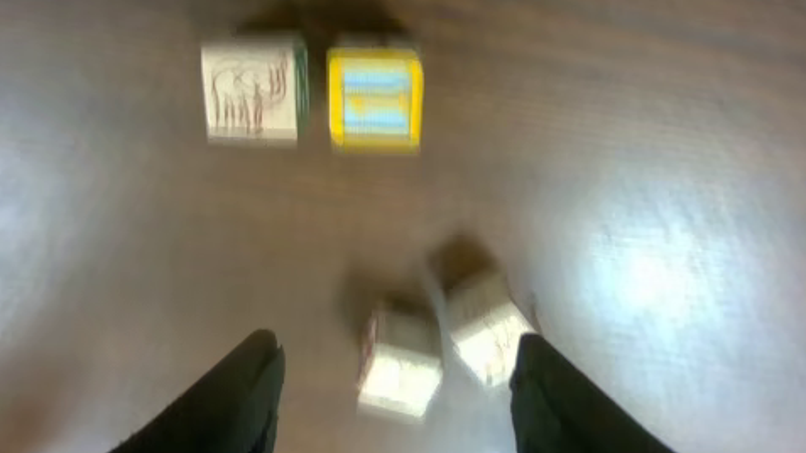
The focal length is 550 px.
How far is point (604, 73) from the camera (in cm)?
20.7
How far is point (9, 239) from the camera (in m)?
0.237
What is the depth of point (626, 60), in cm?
20.5
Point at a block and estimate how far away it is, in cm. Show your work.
Location: (254, 66)
Edge pixels: (254, 39), (254, 141)
Apparent size = 141 - 39 = 102 px
Physical size ≈ 3.4 cm
Distance = focal length · physical size / apparent size = 550 · 3.4 / 102 = 18.3 cm
